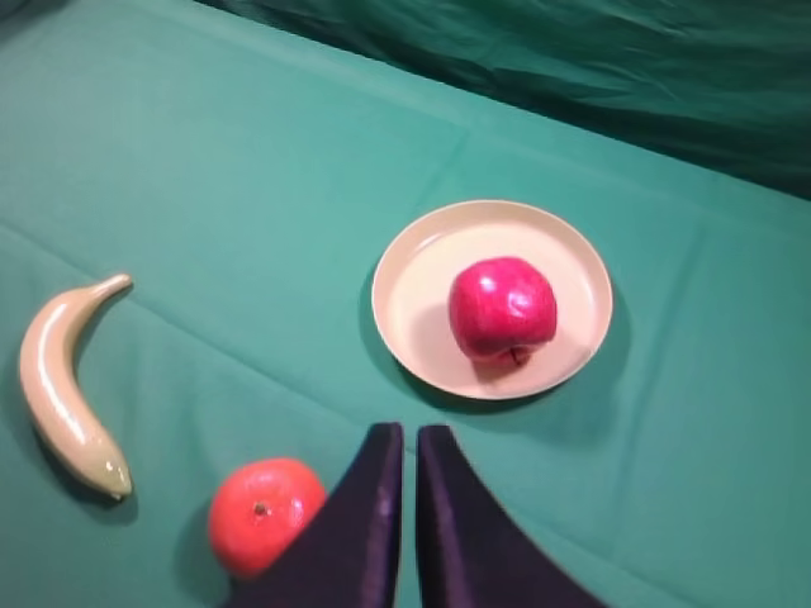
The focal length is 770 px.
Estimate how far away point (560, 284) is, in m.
0.527
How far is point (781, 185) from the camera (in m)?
0.569
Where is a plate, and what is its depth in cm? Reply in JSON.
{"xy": [458, 234], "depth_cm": 55.1}
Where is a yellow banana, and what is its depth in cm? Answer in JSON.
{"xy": [66, 421], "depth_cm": 46.3}
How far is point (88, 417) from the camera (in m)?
0.471
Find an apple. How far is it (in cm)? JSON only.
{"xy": [502, 307], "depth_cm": 44.1}
